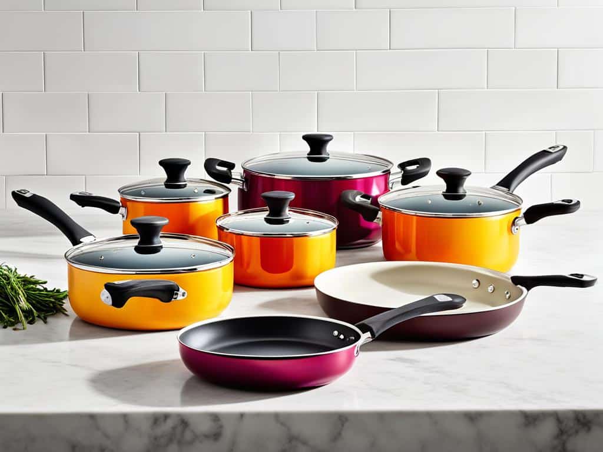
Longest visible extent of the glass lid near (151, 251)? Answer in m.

0.22m.

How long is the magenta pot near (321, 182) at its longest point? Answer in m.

0.37m.

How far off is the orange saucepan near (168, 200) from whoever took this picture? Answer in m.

2.04m.

